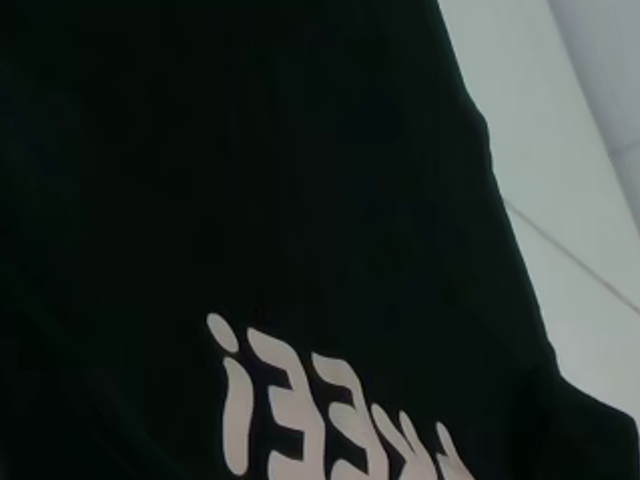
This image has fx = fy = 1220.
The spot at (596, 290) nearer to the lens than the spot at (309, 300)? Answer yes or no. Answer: No.
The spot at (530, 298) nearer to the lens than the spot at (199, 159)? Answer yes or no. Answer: No.
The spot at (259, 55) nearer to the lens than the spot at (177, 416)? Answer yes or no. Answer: No.
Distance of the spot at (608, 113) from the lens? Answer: Approx. 112.3 cm.
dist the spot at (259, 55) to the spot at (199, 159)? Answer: Approx. 9.9 cm.
